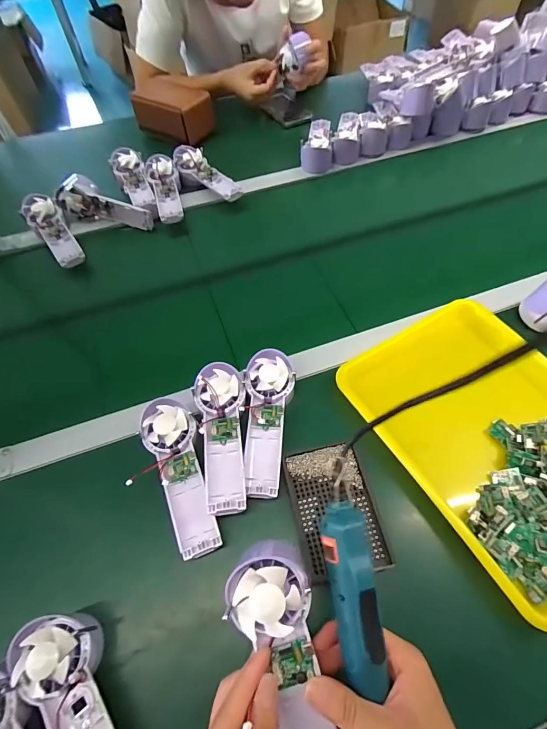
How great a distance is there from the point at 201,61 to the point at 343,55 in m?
1.791

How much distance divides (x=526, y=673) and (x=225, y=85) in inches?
42.76

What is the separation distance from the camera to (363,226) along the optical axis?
3.114ft

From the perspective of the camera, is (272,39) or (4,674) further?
(272,39)

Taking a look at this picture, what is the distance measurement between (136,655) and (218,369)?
0.302 metres

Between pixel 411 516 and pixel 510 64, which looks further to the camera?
pixel 510 64

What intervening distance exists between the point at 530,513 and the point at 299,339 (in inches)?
17.91

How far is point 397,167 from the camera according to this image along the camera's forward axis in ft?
2.815

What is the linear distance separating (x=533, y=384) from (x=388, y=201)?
0.638m

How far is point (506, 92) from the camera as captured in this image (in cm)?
78.3

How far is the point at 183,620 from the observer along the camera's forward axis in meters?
0.353

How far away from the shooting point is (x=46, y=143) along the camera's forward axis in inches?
42.40

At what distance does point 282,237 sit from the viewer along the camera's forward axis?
0.858 meters

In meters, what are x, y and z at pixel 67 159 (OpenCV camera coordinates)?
(-0.622, -0.615, 1.111)

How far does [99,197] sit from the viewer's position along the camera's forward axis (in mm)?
671

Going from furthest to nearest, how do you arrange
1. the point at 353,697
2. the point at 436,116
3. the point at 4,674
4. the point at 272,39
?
the point at 272,39 > the point at 436,116 > the point at 4,674 > the point at 353,697

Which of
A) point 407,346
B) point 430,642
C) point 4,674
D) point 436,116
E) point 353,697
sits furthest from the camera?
point 436,116

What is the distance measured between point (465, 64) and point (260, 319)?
76.9 cm

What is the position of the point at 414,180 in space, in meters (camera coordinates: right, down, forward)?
(0.347, -0.451, 0.887)

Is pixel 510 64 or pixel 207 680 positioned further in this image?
pixel 510 64

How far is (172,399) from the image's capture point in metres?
0.445

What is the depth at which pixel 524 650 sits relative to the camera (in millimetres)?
324

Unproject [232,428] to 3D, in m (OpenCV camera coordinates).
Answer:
(-0.048, 0.075, 0.418)
